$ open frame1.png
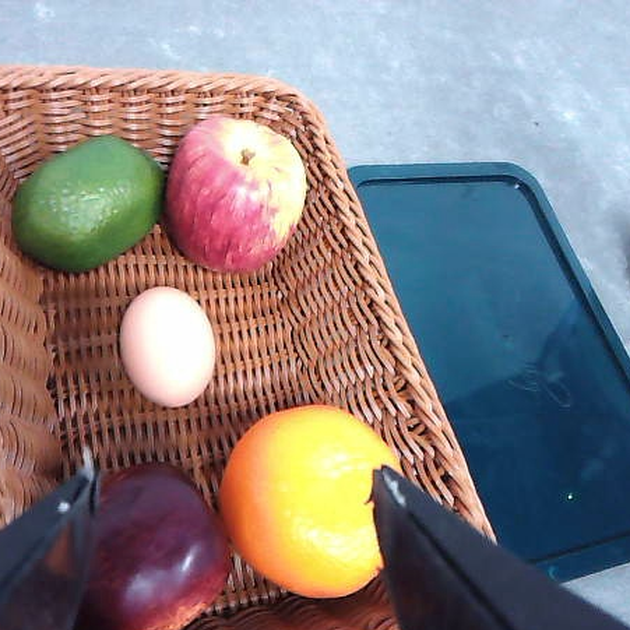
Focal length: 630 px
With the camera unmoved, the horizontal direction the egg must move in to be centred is right.
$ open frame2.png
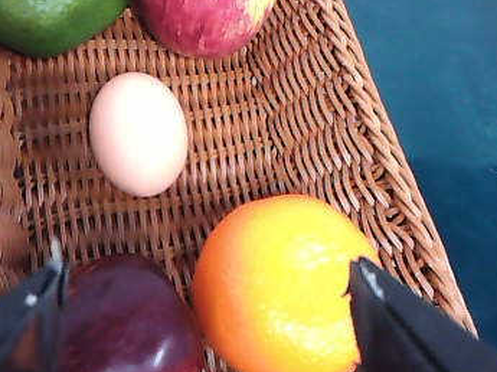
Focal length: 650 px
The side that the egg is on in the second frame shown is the left.
